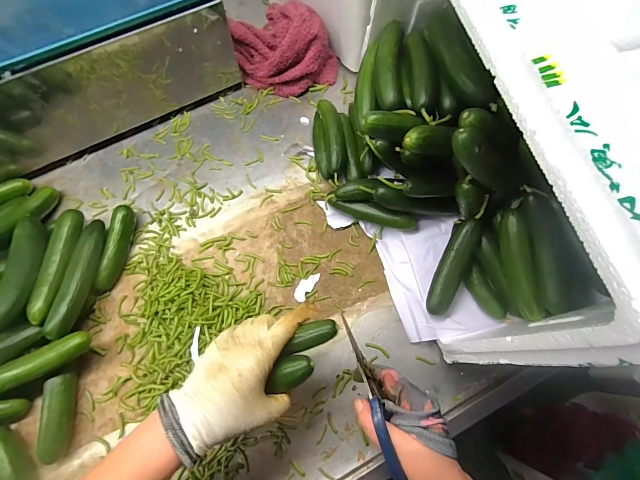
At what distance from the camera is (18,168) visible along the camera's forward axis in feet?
1.602

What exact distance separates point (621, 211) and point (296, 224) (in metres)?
0.368

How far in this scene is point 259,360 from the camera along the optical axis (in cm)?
29.1

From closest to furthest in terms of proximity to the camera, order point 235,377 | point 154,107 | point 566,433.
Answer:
point 235,377
point 154,107
point 566,433

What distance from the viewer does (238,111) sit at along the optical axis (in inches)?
21.89

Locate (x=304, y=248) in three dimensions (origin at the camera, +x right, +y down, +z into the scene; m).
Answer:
(-0.023, 0.013, 0.479)

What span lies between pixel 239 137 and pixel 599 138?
472 millimetres

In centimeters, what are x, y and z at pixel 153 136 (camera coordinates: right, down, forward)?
(-27.3, -17.0, 53.3)

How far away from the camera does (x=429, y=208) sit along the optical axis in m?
0.444

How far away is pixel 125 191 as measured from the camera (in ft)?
1.639

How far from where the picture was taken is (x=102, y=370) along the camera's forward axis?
41.9cm

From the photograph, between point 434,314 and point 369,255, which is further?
point 369,255

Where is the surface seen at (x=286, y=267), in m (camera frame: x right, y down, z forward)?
(-0.049, 0.040, 0.467)

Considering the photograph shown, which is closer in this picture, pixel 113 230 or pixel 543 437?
pixel 113 230

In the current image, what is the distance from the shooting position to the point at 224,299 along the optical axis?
44.3cm

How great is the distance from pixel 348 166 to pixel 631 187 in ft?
1.149

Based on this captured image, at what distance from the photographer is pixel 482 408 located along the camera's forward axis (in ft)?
1.302

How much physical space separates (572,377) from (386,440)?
1.246 metres

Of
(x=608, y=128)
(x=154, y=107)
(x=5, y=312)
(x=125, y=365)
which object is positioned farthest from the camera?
(x=154, y=107)

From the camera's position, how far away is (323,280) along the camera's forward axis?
46.1cm

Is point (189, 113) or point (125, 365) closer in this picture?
point (125, 365)

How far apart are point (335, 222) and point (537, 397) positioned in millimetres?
1180

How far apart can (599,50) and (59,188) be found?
65.0 cm
